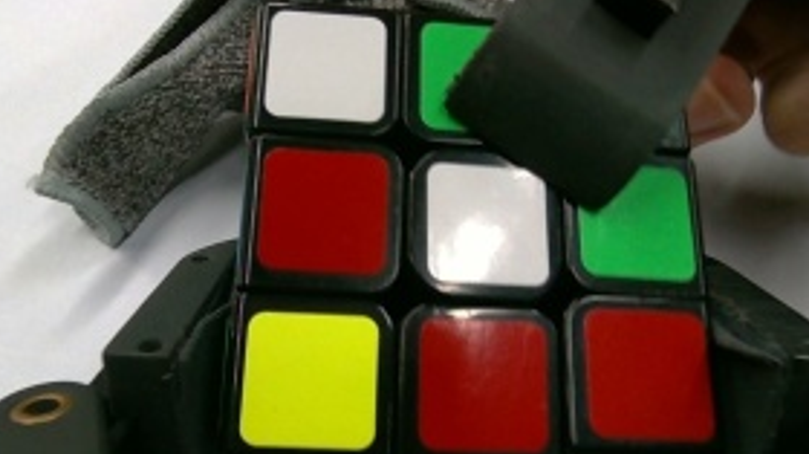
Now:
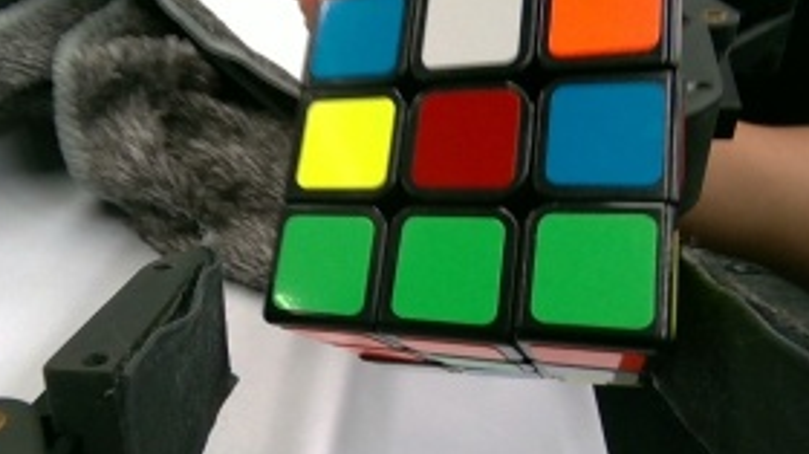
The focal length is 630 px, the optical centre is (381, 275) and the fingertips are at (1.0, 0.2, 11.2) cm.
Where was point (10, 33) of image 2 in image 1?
[221, 37]
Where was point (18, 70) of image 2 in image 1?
[233, 74]
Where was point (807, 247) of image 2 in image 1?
out of view
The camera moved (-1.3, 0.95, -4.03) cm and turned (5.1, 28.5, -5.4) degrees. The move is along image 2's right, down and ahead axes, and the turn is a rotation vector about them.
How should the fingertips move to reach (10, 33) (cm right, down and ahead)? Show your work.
Match in image 1: (221, 37)
Lens distortion: small
Corrected for the turn = (221, 37) rotated by (-5.1, -28.5, 5.4) degrees = (-154, 5)
Parallax in x = -154 - 10 = -164 px
Pixels from centre = -154 - 381 = -535 px
Depth = (focal length · move right - pixels from centre · move ahead) / parallax = (630 · (-1.3) - (-535) · (-4.03)) / (-164) = (-819 - 2156.05) / (-164) = -2975.05 / (-164) = 18.1 cm
Right of the camera ≈ -10.8 cm
Down from the camera ≈ -7.1 cm
Offset = (right, down, depth) - fingertips = (-10.8, -7.1, 18.1) - (1.0, 0.2, 11.2) = (-11.8, -7.3, 6.9) cm
Would the fingertips close on that exact spot? no
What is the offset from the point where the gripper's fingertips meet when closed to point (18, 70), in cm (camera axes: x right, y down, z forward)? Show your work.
Match in image 1: (233, 74)
Lens distortion: small
Corrected for the turn = (233, 74) rotated by (-5.1, -28.5, 5.4) degrees = (-142, 54)
Parallax in x = -142 - 18 = -160 px
Pixels from centre = -142 - 381 = -523 px
Depth = (focal length · move right - pixels from centre · move ahead) / parallax = (630 · (-1.3) - (-523) · (-4.03)) / (-160) = (-819 - 2107.69) / (-160) = -2926.69 / (-160) = 18.3 cm
Right of the camera ≈ -10.7 cm
Down from the camera ≈ -6.0 cm
Offset = (right, down, depth) - fingertips = (-10.7, -6.0, 18.3) - (1.0, 0.2, 11.2) = (-11.7, -6.2, 7.1) cm
Would the fingertips close on that exact spot? no
